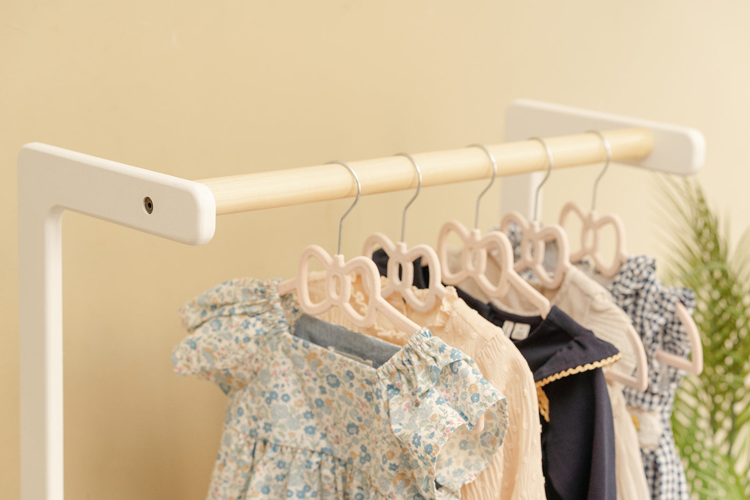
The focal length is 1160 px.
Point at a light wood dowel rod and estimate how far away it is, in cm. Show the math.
Location: (407, 177)
Opposite edges: (216, 196), (651, 139)
Span in the image = √((651 - 216)² + (196 - 139)²) = 439 px
Actual span ≈ 40.2 cm
Distance from the camera = focal length × actual span / span in the image = 1160 × 40.2 / 439 = 106.2 cm
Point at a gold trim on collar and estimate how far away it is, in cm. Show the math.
Location: (564, 374)
Opposite edges: (538, 399), (618, 352)
Span in the image = √((618 - 538)² + (399 - 352)²) = 93 px
Actual span ≈ 9.1 cm
Distance from the camera = focal length × actual span / span in the image = 1160 × 9.1 / 93 = 113.5 cm
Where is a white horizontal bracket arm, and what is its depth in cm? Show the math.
Location: (578, 120)
Opposite edges: (506, 141), (704, 141)
Span in the image = 704 - 506 = 198 px
Actual span ≈ 23.2 cm
Distance from the camera = focal length × actual span / span in the image = 1160 × 23.2 / 198 = 135.9 cm
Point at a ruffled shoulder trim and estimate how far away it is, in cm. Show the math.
Location: (228, 331)
Opposite edges: (190, 374), (273, 279)
Span in the image = √((273 - 190)² + (374 - 279)²) = 126 px
Actual span ≈ 12.0 cm
Distance from the camera = focal length × actual span / span in the image = 1160 × 12.0 / 126 = 110.5 cm
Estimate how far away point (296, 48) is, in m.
1.302
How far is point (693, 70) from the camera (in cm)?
183.4
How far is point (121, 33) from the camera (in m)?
1.159
